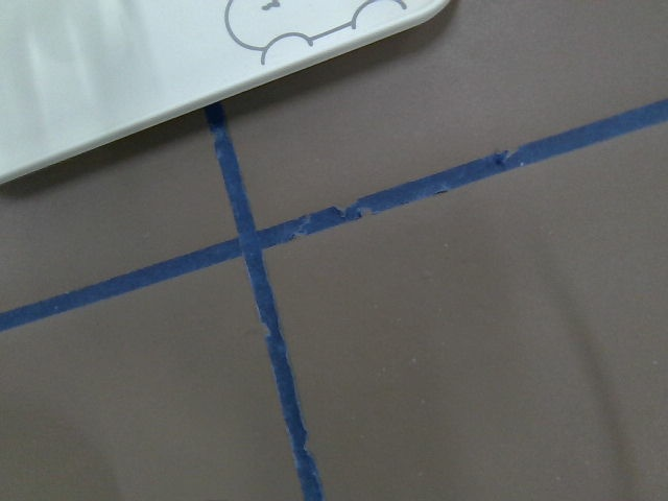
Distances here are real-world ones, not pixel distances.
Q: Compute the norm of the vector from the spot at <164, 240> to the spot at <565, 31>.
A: 22.9 cm
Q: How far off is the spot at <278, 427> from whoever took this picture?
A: 23.9 cm
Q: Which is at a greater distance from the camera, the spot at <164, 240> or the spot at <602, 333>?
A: the spot at <164, 240>
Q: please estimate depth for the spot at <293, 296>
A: 24.4 cm
